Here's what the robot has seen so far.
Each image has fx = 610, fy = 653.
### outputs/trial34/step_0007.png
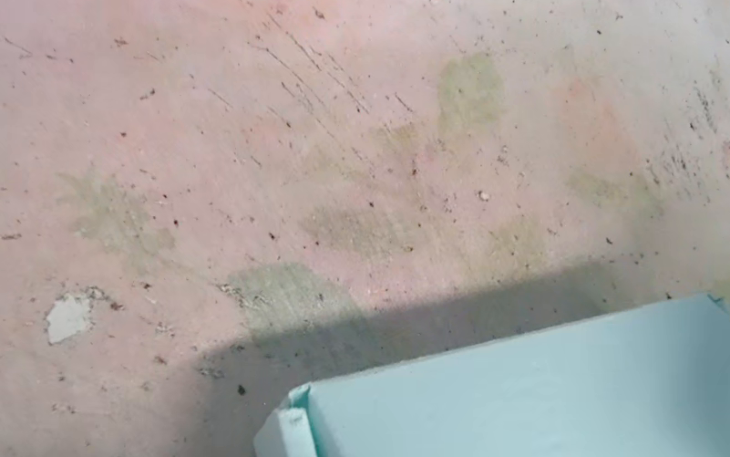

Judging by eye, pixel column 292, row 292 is 0.192 m from the camera.
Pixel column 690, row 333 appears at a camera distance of 0.177 m.
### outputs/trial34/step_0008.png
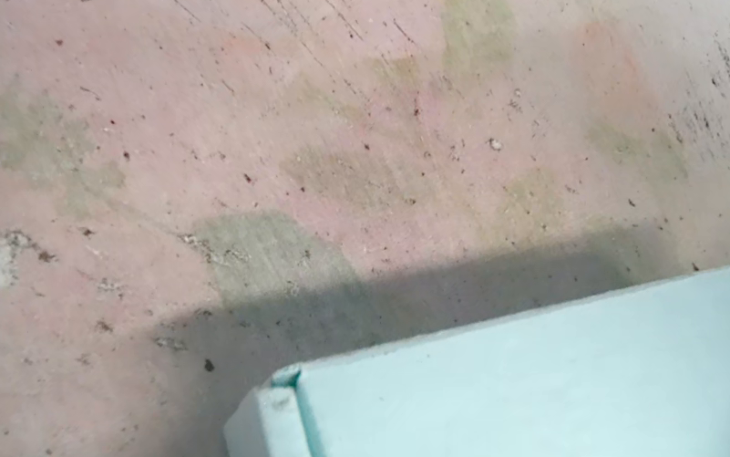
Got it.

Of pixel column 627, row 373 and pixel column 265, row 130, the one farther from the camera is pixel column 265, row 130.
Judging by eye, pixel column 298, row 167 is 0.172 m from the camera.
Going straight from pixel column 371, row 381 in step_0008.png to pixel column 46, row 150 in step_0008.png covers 0.093 m.
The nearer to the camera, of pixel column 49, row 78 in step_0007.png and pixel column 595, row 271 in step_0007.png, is pixel column 49, row 78 in step_0007.png.
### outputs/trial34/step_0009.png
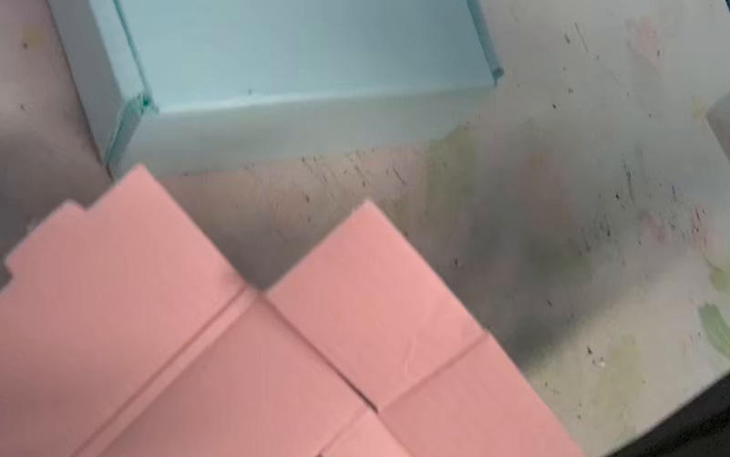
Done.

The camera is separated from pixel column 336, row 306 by 0.154 m.
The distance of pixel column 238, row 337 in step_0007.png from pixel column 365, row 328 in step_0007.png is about 0.040 m.
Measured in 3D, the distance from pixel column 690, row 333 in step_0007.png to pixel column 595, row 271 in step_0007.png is 0.065 m.
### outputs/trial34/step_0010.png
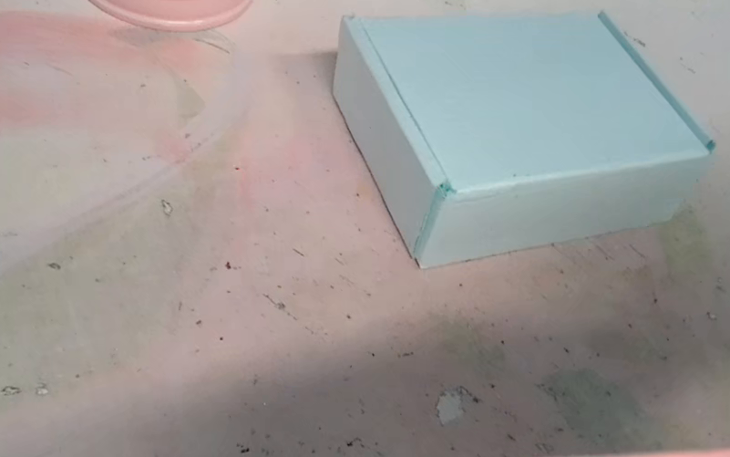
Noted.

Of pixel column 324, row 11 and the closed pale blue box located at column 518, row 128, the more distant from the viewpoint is pixel column 324, row 11.
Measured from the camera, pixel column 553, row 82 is 0.299 m away.
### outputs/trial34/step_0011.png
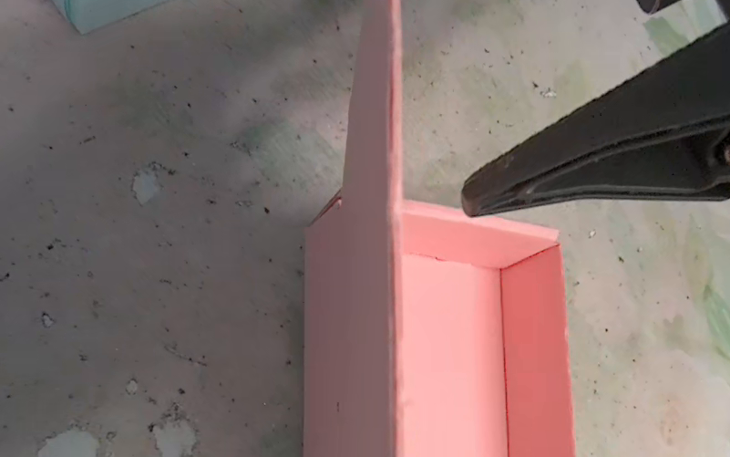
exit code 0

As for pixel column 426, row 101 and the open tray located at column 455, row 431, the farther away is pixel column 426, row 101.
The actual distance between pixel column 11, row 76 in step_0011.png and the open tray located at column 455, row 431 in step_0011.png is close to 0.220 m.
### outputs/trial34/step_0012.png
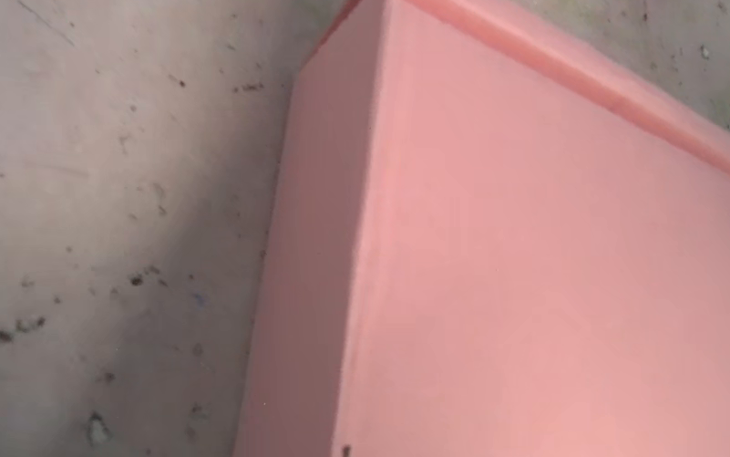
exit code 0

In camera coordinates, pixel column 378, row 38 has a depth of 0.100 m.
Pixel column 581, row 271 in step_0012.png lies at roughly 0.106 m from the camera.
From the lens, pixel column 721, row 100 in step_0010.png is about 0.412 m away.
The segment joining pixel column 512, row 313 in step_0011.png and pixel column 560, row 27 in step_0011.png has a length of 0.185 m.
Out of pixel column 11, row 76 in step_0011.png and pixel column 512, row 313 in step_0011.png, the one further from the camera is pixel column 512, row 313 in step_0011.png.
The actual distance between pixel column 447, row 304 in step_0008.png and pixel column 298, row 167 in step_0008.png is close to 0.055 m.
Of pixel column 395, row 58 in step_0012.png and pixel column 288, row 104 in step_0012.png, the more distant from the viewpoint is pixel column 288, row 104 in step_0012.png.
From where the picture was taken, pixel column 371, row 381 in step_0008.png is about 0.106 m away.
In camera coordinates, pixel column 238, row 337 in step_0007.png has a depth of 0.179 m.
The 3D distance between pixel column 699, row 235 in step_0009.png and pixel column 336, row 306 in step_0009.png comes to 0.339 m.
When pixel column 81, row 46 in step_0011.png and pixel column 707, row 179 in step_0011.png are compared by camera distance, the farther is pixel column 81, row 46 in step_0011.png.
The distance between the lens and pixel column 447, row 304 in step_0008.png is 0.173 m.
